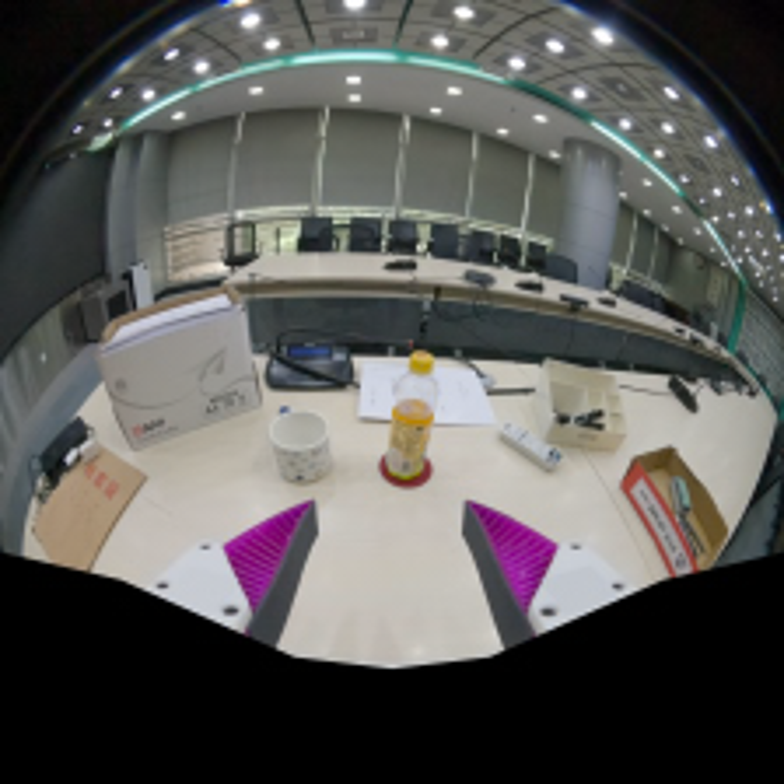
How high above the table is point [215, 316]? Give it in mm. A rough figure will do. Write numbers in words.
Two hundred twenty-two millimetres.
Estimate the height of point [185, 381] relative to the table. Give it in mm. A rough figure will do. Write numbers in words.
One hundred nineteen millimetres.
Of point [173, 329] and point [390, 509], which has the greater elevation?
Point [173, 329].
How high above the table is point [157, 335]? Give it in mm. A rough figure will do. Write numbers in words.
Two hundred twenty millimetres.
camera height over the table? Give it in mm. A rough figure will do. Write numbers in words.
Three hundred ninety-three millimetres.
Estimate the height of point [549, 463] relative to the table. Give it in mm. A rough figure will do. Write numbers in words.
Eighteen millimetres.
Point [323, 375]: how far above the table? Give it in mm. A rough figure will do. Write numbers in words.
Thirty-three millimetres.
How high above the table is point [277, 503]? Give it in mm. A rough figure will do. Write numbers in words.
Zero millimetres.
